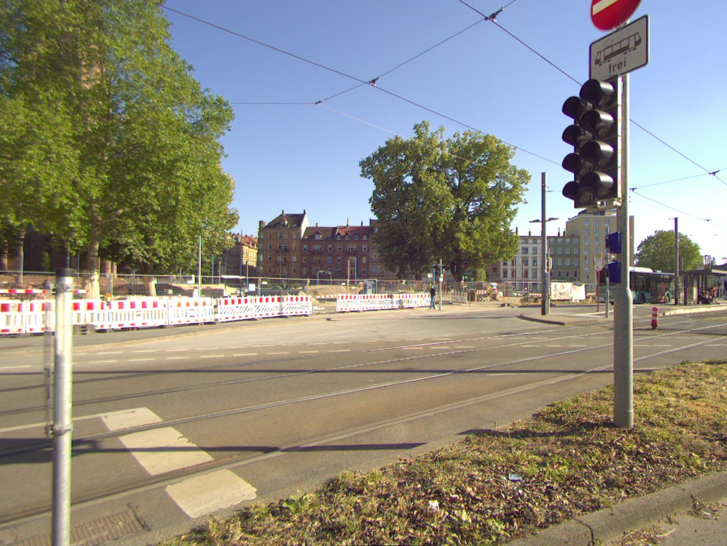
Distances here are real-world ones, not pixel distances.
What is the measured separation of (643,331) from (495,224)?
4495cm

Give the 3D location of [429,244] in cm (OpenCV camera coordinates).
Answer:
(761, -312, 5079)

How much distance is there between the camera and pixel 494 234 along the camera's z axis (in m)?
55.0

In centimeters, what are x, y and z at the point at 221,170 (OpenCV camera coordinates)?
(-1144, -797, 3697)

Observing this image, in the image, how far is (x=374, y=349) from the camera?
32.8 feet

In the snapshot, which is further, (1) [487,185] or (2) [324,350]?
(1) [487,185]

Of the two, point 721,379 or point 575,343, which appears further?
point 575,343

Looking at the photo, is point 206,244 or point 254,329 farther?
point 206,244

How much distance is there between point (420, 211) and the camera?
50.0 meters

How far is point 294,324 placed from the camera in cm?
1746

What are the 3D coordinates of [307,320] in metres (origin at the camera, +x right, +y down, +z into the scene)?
(-2.48, 2.03, 20.22)

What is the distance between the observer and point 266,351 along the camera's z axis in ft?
31.9

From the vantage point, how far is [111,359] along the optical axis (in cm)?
891

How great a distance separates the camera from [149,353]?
9922mm

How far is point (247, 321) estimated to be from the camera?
18078 millimetres

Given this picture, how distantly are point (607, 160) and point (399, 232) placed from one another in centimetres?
5216

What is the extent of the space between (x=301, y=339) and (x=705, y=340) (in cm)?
1112

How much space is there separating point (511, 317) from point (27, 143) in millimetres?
24841

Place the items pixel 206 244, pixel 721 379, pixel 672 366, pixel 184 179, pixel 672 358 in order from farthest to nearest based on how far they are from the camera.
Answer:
pixel 206 244 → pixel 184 179 → pixel 672 358 → pixel 672 366 → pixel 721 379

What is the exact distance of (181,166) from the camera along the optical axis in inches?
1047

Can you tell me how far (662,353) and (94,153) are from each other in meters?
31.4

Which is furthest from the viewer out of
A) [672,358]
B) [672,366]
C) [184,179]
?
[184,179]

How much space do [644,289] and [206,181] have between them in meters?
36.3
